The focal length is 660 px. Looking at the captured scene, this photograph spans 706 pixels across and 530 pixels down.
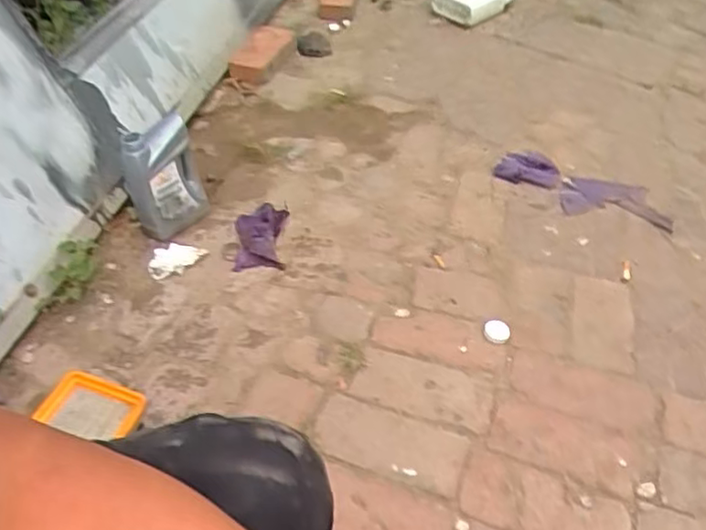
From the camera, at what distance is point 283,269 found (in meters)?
1.251

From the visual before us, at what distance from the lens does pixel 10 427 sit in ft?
1.115

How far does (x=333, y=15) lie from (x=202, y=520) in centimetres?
162.2

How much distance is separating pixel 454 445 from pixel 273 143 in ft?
2.613

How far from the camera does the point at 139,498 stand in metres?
0.334

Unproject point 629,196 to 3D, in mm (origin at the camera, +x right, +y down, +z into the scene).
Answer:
(634, -156, 1523)

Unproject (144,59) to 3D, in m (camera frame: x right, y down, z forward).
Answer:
(-0.413, -0.406, 1.314)

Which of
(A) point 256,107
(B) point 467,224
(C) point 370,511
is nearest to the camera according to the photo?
(C) point 370,511

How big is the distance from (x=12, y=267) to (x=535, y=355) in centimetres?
88.8

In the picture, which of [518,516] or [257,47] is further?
[257,47]

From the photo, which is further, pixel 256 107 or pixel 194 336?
pixel 256 107

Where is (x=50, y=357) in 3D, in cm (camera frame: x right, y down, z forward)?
(-50.1, 15.4, 110.0)

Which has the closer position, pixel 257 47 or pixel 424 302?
pixel 424 302

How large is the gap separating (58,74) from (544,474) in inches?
40.48

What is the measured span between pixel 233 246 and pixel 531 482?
0.666 metres

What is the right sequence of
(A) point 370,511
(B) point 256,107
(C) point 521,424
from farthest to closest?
(B) point 256,107
(C) point 521,424
(A) point 370,511

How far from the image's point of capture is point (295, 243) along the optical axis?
4.252ft

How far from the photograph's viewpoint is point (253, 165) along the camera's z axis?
1.443 m

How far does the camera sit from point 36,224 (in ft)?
3.632

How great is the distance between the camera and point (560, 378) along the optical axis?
1.138m

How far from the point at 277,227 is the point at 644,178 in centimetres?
87.7

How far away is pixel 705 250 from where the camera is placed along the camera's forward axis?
141.7 cm

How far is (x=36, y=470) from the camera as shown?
32.5cm
